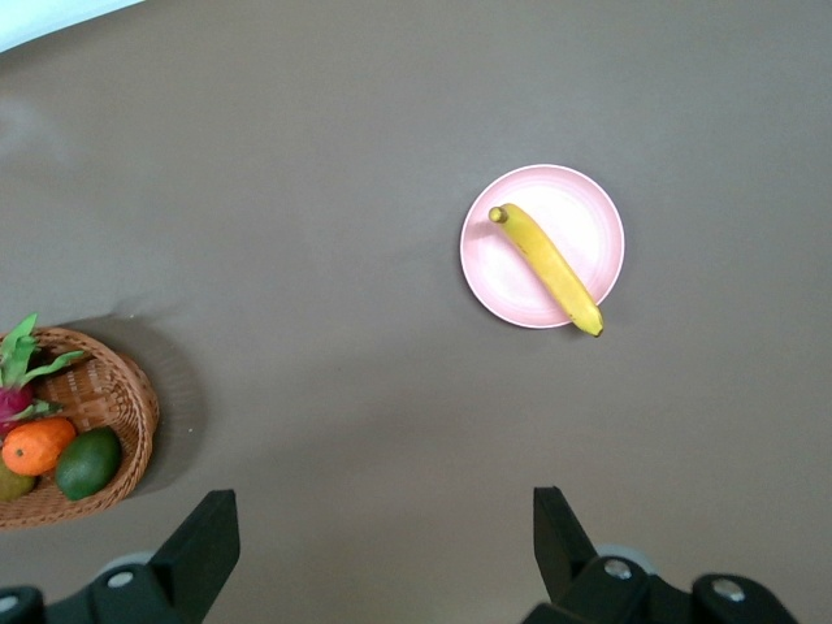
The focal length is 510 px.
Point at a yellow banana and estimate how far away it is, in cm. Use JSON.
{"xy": [546, 268], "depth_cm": 58.2}
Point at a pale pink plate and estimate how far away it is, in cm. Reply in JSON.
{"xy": [584, 215], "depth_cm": 61.3}
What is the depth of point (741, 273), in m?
0.618
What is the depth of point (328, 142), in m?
0.626
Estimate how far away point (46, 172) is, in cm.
64.8
